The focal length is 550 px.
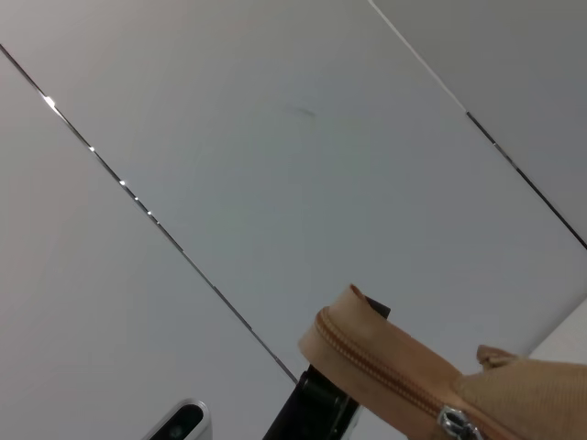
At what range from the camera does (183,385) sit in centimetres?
67.6

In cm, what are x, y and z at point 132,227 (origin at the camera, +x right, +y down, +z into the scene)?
(-20.4, 0.8, 68.2)

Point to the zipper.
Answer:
[376,371]

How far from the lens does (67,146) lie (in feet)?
2.230

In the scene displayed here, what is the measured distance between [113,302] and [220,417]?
0.626 feet

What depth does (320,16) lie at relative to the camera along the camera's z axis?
72.5 centimetres

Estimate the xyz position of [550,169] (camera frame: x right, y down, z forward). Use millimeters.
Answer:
(321, -67, 716)

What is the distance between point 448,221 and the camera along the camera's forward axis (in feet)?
2.371

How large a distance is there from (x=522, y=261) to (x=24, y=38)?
68.5cm

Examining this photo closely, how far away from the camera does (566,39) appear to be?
650 mm

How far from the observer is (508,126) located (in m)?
0.719

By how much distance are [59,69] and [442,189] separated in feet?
1.649

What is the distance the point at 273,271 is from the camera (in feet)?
2.286

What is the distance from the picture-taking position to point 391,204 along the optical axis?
71.7 centimetres

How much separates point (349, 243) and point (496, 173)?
0.215m
